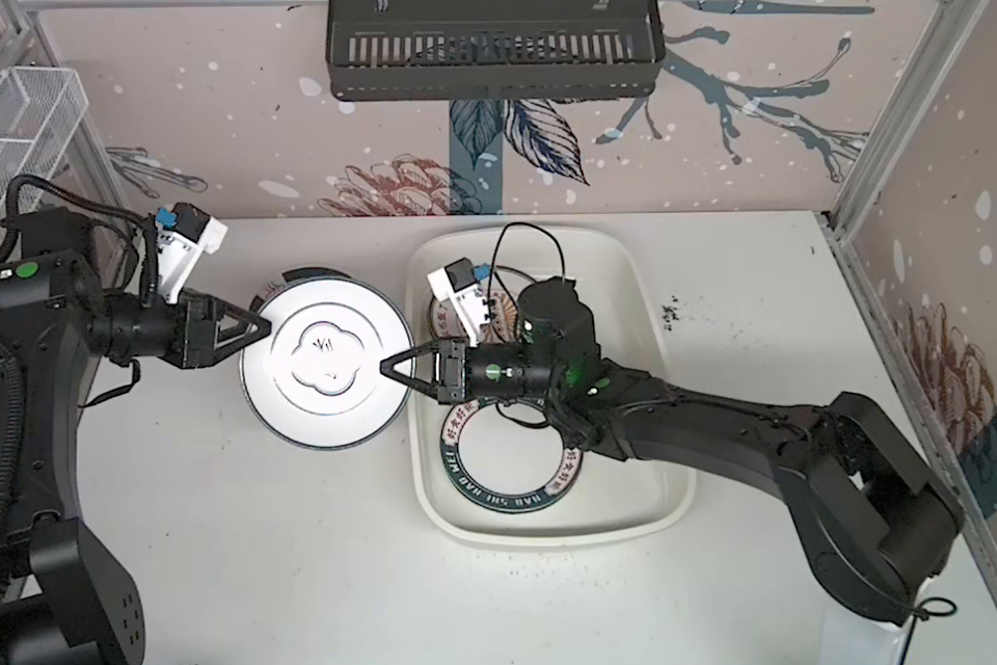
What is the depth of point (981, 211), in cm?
93.6
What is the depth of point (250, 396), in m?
0.769
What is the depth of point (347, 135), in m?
1.151
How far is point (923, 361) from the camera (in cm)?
107.4
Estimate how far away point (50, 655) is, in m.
0.445
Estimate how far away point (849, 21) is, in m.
0.998
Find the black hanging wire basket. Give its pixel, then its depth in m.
(381, 49), 0.955 m
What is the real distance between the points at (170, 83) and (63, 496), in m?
0.760
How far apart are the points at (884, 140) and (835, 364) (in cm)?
35.0
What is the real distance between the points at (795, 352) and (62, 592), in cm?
96.6
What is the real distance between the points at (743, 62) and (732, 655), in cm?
76.5
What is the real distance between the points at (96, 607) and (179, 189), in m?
0.896
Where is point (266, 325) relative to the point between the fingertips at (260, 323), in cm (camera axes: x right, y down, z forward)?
1.1, 0.1, -1.8
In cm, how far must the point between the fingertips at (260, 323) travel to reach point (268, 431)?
11.0
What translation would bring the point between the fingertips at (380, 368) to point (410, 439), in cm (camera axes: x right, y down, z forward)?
2.8, 9.2, 8.4
